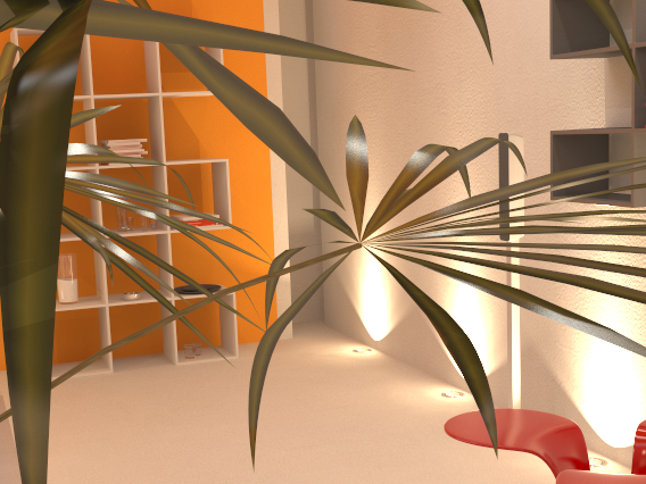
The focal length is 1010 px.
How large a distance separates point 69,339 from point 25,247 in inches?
239

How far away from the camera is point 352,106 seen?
6.32m

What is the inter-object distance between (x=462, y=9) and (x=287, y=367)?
2.23m

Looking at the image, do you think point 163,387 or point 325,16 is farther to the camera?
point 325,16

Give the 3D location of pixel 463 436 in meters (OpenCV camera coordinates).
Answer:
(0.41, 0.58, 3.00)

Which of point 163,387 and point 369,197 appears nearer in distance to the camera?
point 163,387

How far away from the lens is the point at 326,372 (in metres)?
5.71

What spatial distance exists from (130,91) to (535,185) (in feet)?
16.9

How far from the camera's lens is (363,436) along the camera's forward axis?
4491 mm

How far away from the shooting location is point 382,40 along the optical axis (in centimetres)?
584

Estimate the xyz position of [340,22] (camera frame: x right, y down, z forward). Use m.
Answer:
(0.11, -1.37, 6.39)

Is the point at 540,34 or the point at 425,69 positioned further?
the point at 425,69

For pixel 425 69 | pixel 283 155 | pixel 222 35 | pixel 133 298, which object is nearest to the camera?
pixel 222 35

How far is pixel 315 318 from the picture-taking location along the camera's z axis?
725 cm

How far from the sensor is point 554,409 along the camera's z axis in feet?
14.7

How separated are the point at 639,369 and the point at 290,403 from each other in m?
1.82

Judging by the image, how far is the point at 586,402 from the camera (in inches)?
167

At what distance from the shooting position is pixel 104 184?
6.06 ft

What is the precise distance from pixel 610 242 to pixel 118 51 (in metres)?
3.33

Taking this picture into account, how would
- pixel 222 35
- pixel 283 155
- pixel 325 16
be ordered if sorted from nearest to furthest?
1. pixel 222 35
2. pixel 283 155
3. pixel 325 16

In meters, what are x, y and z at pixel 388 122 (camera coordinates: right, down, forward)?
(0.37, -0.68, 5.84)

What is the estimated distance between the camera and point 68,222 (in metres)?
1.57

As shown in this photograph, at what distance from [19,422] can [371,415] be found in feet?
15.2
